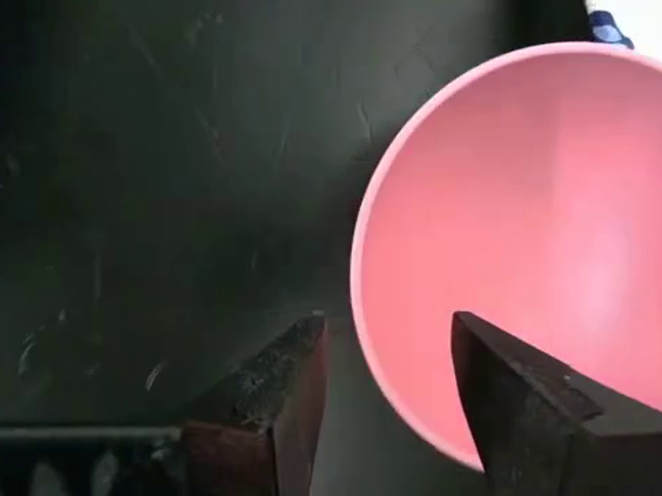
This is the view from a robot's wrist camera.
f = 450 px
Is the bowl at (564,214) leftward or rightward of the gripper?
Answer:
right
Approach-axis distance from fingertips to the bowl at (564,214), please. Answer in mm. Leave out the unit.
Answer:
101
